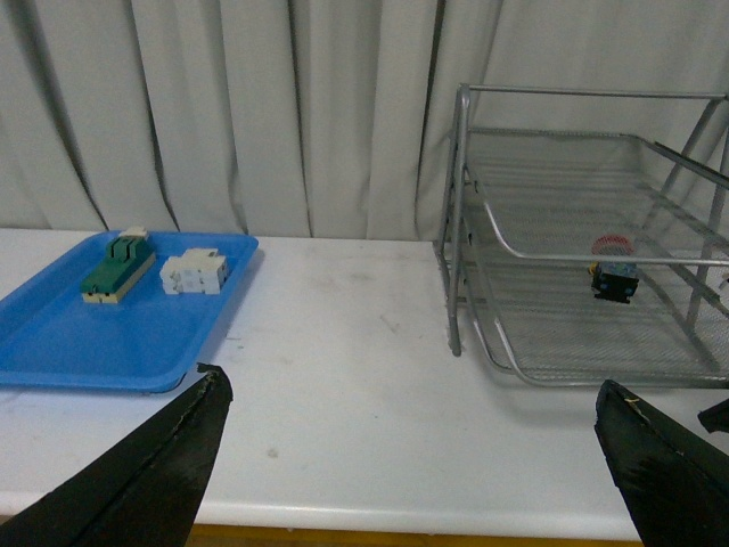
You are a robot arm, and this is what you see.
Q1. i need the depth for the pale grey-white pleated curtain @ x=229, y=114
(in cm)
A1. 63.3 centimetres

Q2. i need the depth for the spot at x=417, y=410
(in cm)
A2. 43.6 centimetres

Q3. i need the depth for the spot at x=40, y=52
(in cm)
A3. 60.4 centimetres

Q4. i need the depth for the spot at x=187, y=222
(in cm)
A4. 73.8 centimetres

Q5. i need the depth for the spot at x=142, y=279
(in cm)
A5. 62.7 centimetres

